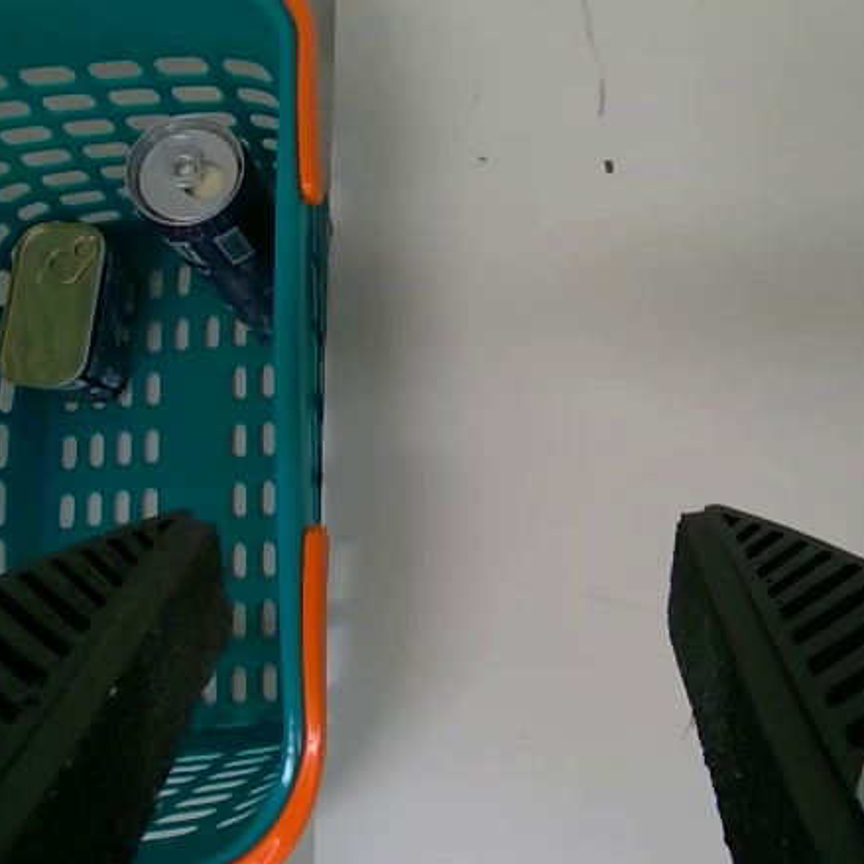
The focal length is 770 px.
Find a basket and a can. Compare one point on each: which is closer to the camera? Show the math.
Basket: at (12, 107), depth: about 38.8 cm
Can: at (191, 178), depth: about 34.1 cm
Comparison: 34.1 < 38.8
Closer to the camera: can
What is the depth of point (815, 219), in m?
0.341
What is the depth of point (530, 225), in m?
0.346
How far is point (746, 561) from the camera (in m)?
0.102
